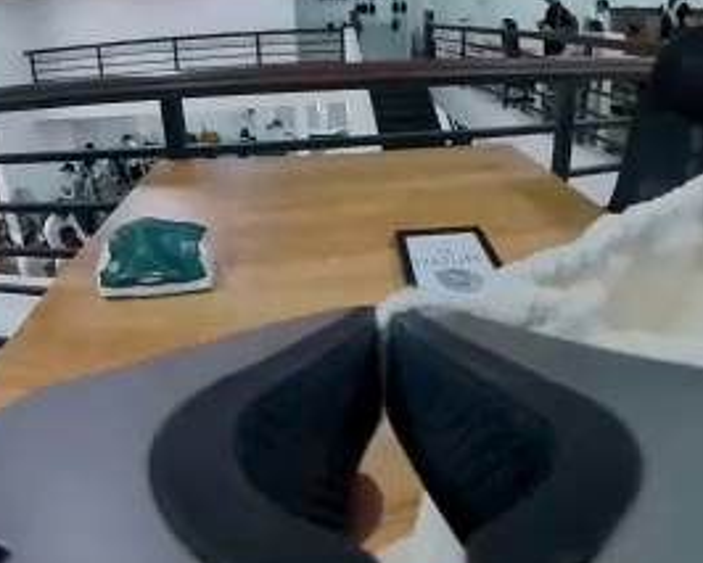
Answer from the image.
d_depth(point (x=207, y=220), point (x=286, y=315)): 0.203 m
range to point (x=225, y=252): 0.678 m
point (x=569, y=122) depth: 1.174 m
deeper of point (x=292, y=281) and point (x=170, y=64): point (x=170, y=64)
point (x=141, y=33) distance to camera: 5.534 m
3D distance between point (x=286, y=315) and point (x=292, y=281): 0.074 m
